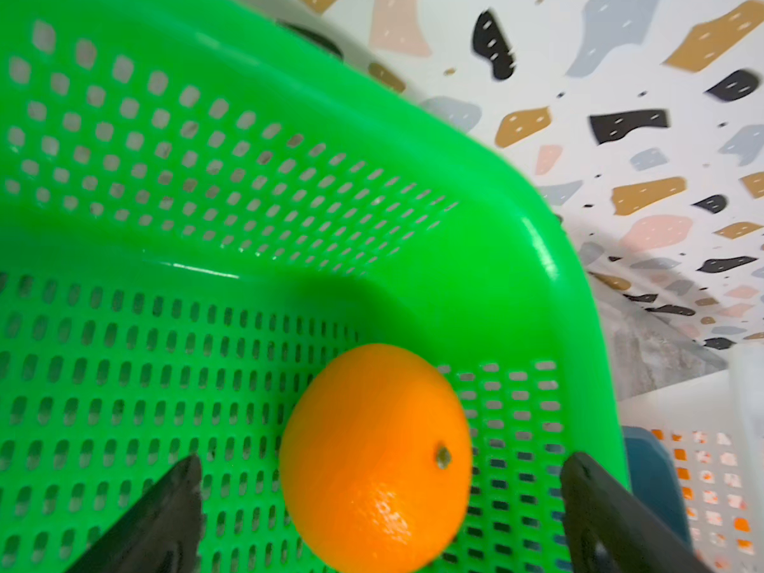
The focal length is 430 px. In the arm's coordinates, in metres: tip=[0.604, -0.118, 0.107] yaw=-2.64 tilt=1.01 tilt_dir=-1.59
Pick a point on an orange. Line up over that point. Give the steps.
Orange: at (376, 444)
Spot straight below the gripper: (236, 451)
Offset right in the image ≈ 0.023 m
Offset up in the image ≈ 0.003 m
Image right, in the arm's axes = (cos(yaw), sin(yaw)) = (cos(-2.64), sin(-2.64)) = (-0.877, -0.481)
Image up, in the arm's axes = (-sin(yaw), cos(yaw)) = (0.481, -0.877)
Move = offset right × image right + offset up × image up = 0.023 × (-0.877, -0.481) + 0.003 × (0.481, -0.877) = (-0.019, -0.014) m
Target = tip + move = (0.604, -0.118) + (-0.019, -0.014) = (0.585, -0.132) m
Length of the move = √((-0.019)² + (-0.014)²) = 0.024 m
Lined up before the move (within 0.02 m)? 0.024 ≥ 0.02, so no
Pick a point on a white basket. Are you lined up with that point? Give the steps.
White basket: at (740, 425)
Spot straight below the gripper: (236, 451)
Offset right in the image ≈ 0.247 m
Offset up in the image ≈ 0.005 m
Image right, in the arm's axes = (cos(yaw), sin(yaw)) = (cos(-2.64), sin(-2.64)) = (-0.877, -0.481)
Image up, in the arm's axes = (-sin(yaw), cos(yaw)) = (0.481, -0.877)
Move = offset right × image right + offset up × image up = 0.247 × (-0.877, -0.481) + 0.005 × (0.481, -0.877) = (-0.214, -0.123) m
Target = tip + move = (0.604, -0.118) + (-0.214, -0.123) = (0.390, -0.241) m
Length of the move = √((-0.214)² + (-0.123)²) = 0.247 m
Lined up (within 0.02 m)? 0.247 ≥ 0.02, so no
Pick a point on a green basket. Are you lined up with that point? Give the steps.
Green basket: at (109, 208)
Spot straight below the gripper: (236, 451)
Offset right in the image ≈ -0.057 m
Offset up in the image ≈ 0.067 m
Image right, in the arm's axes = (cos(yaw), sin(yaw)) = (cos(-2.64), sin(-2.64)) = (-0.877, -0.481)
Image up, in the arm's axes = (-sin(yaw), cos(yaw)) = (0.481, -0.877)
Move = offset right × image right + offset up × image up = -0.057 × (-0.877, -0.481) + 0.067 × (0.481, -0.877) = (0.082, -0.031) m
Target = tip + move = (0.604, -0.118) + (0.082, -0.031) = (0.686, -0.149) m
Length of the move = √(0.082² + (-0.031)²) = 0.088 m
Lined up (within 0.02 m)? 0.088 ≥ 0.02, so no
